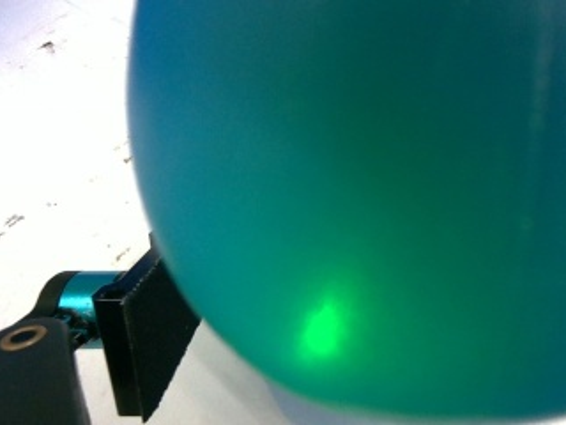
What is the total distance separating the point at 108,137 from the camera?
9.48 inches

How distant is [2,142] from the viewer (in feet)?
0.797

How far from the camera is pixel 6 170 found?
0.232 meters

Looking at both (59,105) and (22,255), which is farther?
(59,105)

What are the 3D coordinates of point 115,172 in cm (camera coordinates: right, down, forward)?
(-9.5, -2.3, 22.7)

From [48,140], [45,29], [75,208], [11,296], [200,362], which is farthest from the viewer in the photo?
[45,29]

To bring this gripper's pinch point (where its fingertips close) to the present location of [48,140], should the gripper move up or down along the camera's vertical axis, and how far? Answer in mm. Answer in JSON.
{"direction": "up", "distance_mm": 50}

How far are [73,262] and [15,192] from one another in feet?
0.202

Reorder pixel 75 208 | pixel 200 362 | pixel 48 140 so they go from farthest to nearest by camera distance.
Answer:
pixel 48 140
pixel 75 208
pixel 200 362

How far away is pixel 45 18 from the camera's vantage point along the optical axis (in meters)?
0.303

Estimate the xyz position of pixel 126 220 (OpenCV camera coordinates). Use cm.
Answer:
(-8.2, 0.4, 21.1)

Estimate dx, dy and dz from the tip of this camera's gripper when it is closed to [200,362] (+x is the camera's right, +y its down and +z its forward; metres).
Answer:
(-0.054, 0.059, 0.060)

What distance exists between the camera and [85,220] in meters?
0.212

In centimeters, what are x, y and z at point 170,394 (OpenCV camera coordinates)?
(-4.7, 7.7, 16.6)

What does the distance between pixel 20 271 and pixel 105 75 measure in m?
0.141

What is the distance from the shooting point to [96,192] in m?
0.221

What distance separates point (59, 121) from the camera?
0.249 m

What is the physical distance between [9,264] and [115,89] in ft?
0.410

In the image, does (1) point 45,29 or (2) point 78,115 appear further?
(1) point 45,29

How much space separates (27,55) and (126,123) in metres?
0.105

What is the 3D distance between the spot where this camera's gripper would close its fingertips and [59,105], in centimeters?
22.9

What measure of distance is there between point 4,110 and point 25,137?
30 millimetres

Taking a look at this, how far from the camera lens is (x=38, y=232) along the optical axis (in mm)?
210

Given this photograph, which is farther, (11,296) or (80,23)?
(80,23)

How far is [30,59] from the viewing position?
28.0 centimetres
